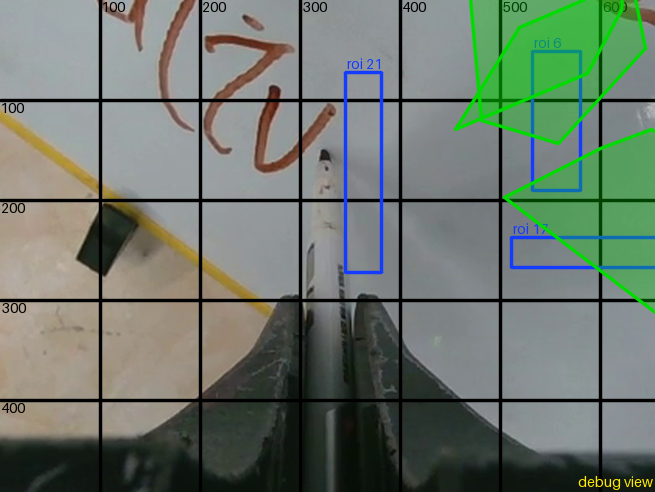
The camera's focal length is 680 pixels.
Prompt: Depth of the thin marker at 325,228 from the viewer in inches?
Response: About 6.3 inches.

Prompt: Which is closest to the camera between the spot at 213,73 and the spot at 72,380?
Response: The spot at 213,73.

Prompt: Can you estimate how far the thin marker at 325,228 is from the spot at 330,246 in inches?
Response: About 0.3 inches.

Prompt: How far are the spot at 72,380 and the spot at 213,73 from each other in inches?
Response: About 6.4 inches.

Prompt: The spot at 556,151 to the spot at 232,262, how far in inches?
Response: About 5.0 inches.

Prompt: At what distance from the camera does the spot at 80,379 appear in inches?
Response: About 11.3 inches.

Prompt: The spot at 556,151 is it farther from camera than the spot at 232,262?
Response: No.

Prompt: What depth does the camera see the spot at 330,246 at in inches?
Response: About 6.0 inches.

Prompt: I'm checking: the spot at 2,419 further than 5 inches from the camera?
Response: Yes.

